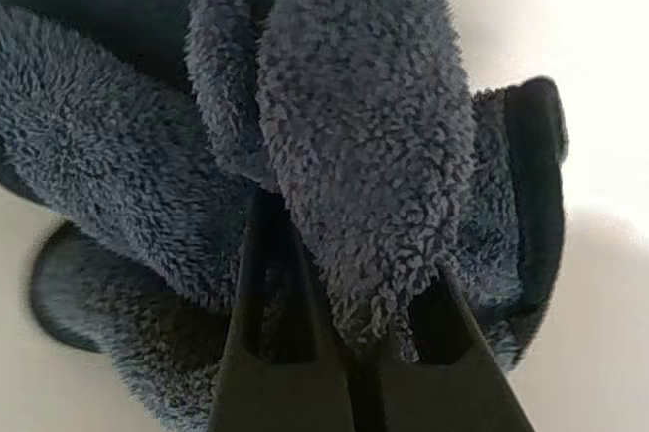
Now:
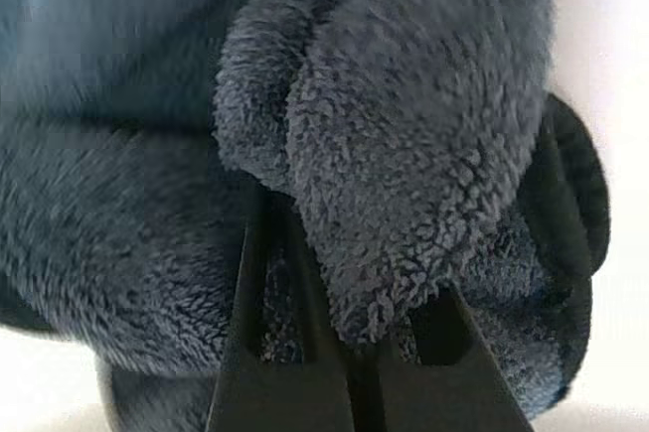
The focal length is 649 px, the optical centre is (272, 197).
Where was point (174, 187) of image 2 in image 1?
moved
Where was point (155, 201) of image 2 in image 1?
moved
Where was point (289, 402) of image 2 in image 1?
on the gripper
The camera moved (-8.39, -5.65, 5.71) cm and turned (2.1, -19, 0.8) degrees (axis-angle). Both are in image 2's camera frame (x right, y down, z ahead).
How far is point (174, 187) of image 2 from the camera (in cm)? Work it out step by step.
Match in image 1: it moved, so can't triangulate
Depth by eye ≈ 12.3 cm
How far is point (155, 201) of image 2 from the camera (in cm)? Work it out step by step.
Match in image 1: it moved, so can't triangulate
Depth by eye ≈ 12.1 cm
